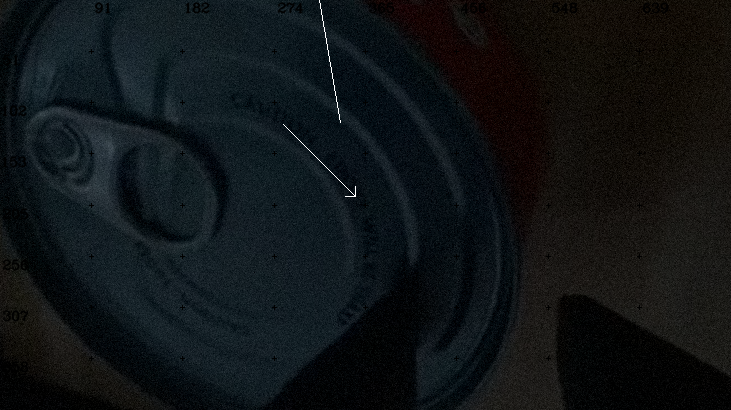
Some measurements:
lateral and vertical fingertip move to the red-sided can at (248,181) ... left 0.04m / up 0.02m
